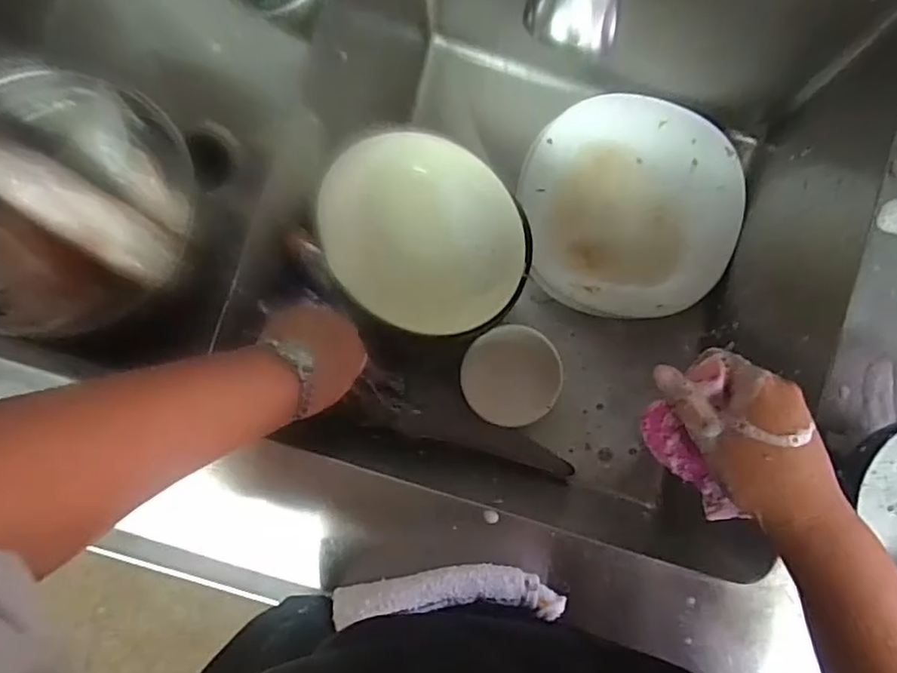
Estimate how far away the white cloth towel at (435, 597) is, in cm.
37.5
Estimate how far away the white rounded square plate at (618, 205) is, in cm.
73.4
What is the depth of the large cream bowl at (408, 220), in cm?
58.5
